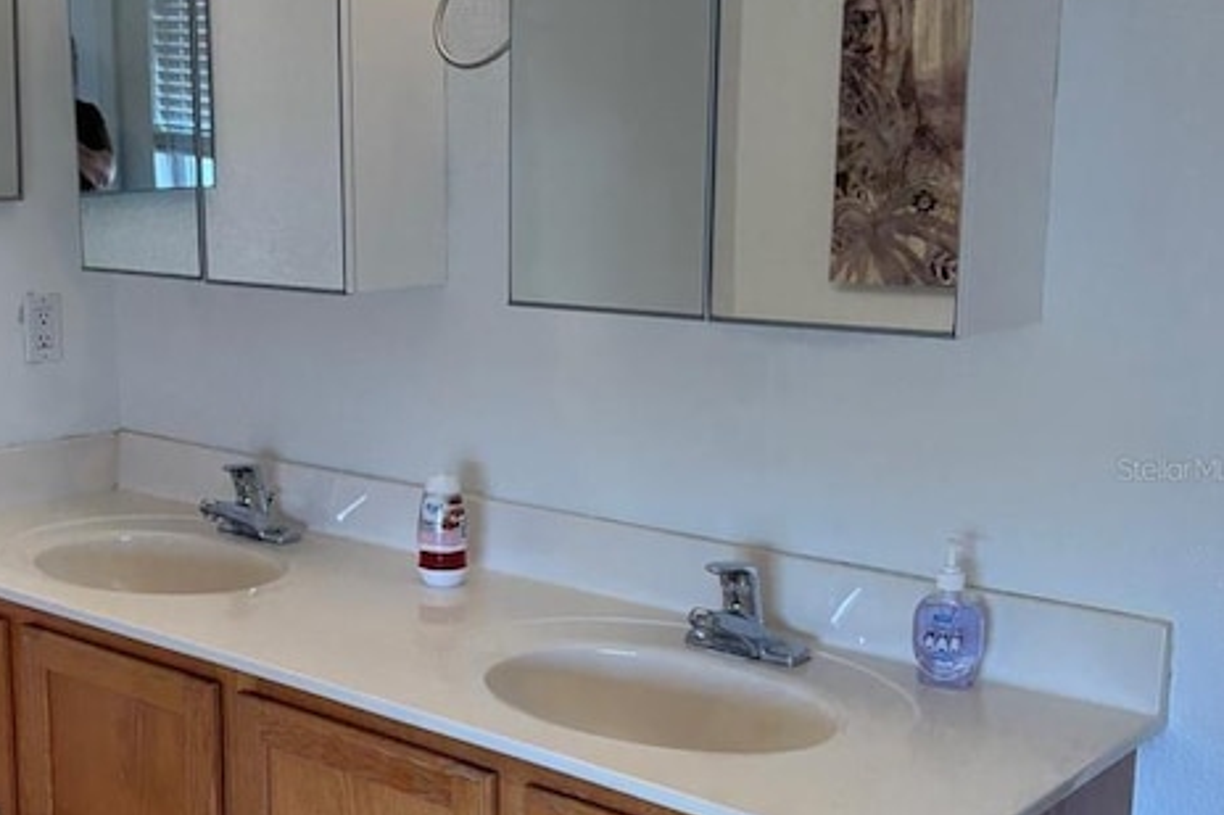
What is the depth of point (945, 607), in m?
1.929
